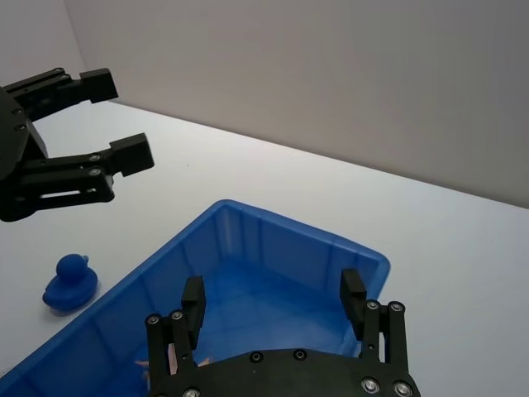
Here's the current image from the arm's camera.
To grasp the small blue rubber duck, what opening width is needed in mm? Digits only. 42
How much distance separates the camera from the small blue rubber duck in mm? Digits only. 315
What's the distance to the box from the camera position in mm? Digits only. 298
